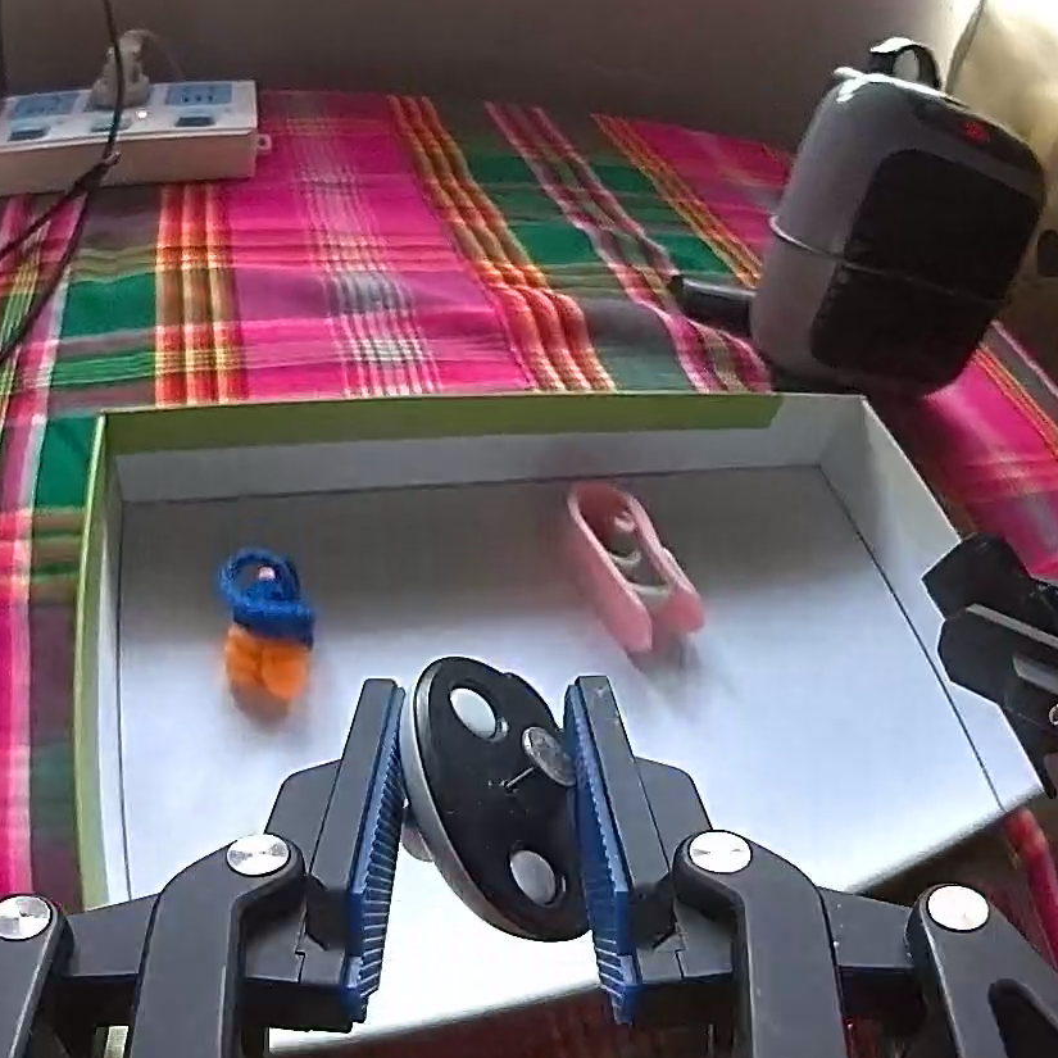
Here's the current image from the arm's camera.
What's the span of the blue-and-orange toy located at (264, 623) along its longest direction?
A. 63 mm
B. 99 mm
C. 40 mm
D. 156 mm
C.

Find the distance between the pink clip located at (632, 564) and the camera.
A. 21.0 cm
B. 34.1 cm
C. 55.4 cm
A.

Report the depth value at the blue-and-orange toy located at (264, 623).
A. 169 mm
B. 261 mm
A.

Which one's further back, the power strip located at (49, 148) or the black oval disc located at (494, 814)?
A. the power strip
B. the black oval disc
A.

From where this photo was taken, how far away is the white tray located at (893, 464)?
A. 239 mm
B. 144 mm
A.

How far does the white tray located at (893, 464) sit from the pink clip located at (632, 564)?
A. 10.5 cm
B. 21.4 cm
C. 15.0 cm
A.

